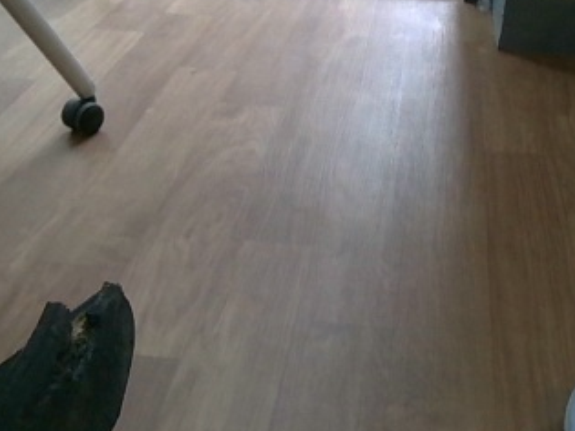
Judging by depth only, is point (x=247, y=123) nearer to the viewer than point (x=101, y=258)? (Y/N) Answer: N.
What is the distance between point (x=247, y=123) and point (x=126, y=159), measured point to point? I need it in inches. Answer: About 7.3in.
Kindly provide the distance between point (x=101, y=258) and point (x=552, y=161). I need it in inches. Answer: About 23.8in.
Tell me how far into the scene point (x=126, y=159) sits, measured from the camera. I need it in inches. Answer: About 40.5in.
How much distance separates the camera from point (x=546, y=183)? I need it in inches. Answer: About 37.0in.
Looking at this photo, would you say point (x=552, y=161) is nearer to the camera than point (x=125, y=68)? (Y/N) Answer: Y.
